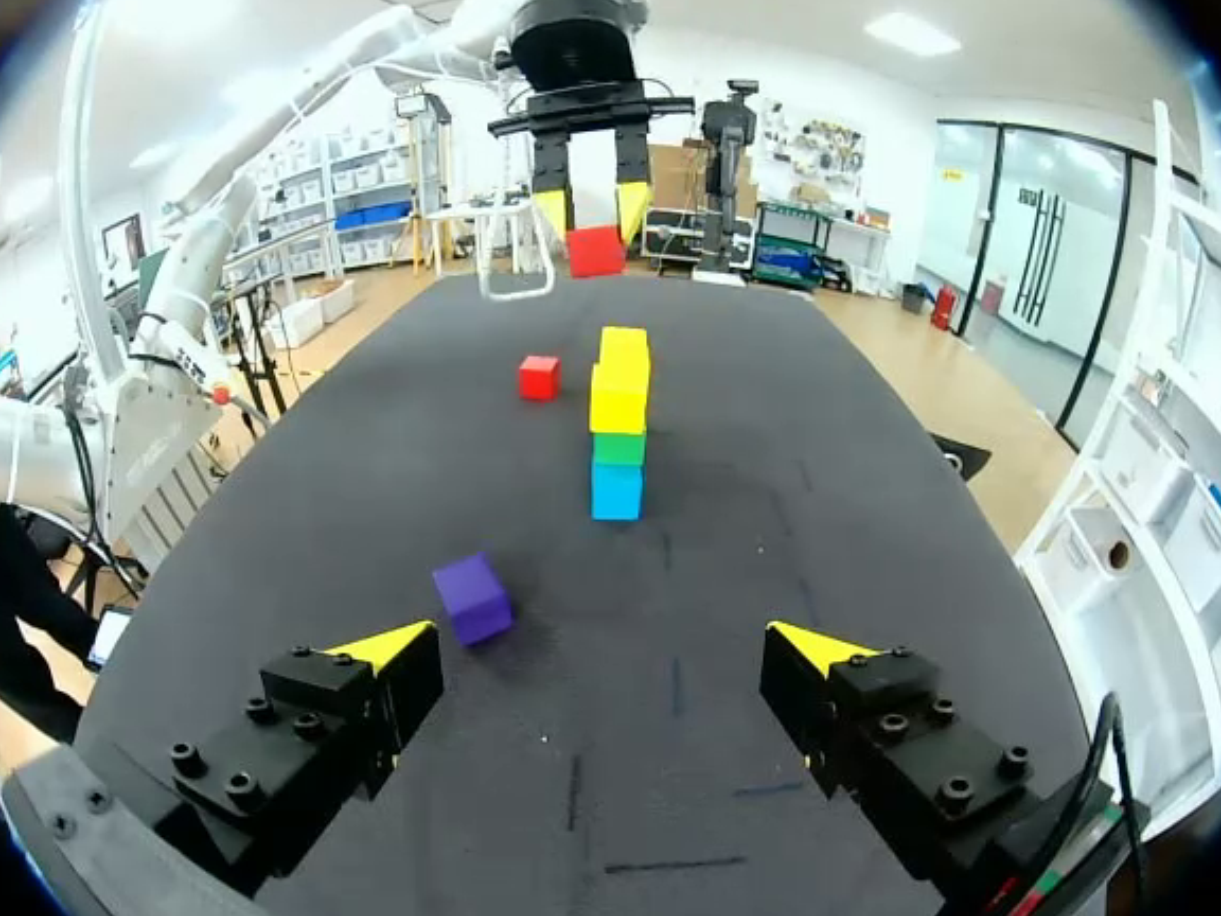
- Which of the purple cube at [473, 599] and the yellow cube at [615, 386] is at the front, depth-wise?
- It looks like the purple cube is nearer.
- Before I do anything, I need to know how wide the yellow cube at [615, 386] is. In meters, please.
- I'd put it at 0.029 m.
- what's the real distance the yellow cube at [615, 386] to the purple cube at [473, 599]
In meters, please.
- Approximately 0.132 m.
